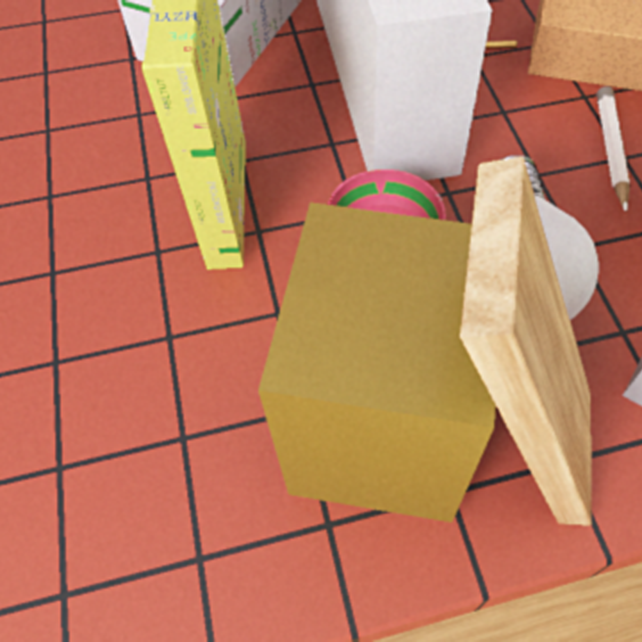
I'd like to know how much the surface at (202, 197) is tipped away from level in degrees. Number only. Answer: 90
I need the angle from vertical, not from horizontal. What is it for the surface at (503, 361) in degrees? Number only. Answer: 0
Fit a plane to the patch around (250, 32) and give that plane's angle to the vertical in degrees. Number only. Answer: 0
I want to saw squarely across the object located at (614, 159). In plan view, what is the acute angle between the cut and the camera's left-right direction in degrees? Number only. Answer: 10
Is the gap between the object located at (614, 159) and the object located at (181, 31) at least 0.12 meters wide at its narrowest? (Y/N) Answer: Y
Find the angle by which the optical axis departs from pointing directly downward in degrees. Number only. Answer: 32
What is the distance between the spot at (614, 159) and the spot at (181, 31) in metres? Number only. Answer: 0.24
